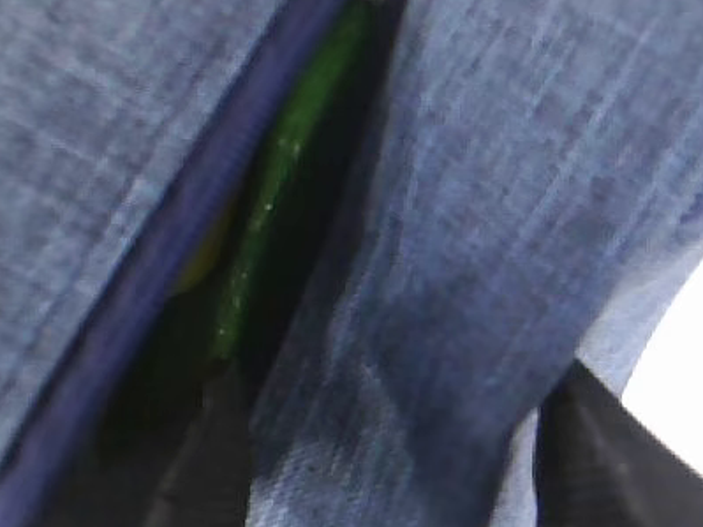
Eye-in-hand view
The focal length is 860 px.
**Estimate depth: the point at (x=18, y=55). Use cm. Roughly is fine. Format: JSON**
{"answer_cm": 9}

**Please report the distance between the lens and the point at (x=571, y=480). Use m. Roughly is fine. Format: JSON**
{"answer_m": 0.10}

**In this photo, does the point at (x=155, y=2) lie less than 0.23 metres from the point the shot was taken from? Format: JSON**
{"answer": true}

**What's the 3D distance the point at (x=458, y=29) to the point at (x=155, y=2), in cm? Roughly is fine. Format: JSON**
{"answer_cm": 3}

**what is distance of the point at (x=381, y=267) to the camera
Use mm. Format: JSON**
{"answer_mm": 112}

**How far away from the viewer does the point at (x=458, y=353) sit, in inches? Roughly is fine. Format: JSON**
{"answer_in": 4}

